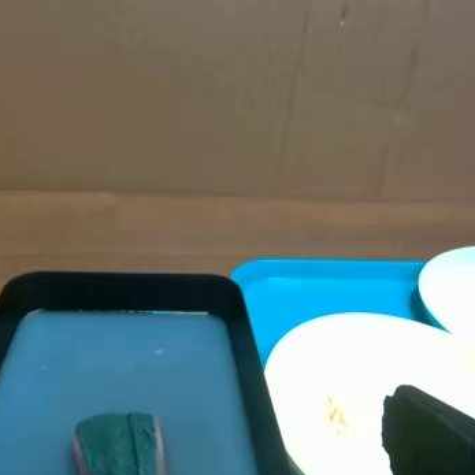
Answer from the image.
> Mirror this picture across its horizontal midline: is the green sponge now left or right of centre?
left
> Would the green sponge have to move leftward in the picture to reach its centre?
no
> Is it false that the plate located at x=351, y=355 sits left of the photo's centre?
yes
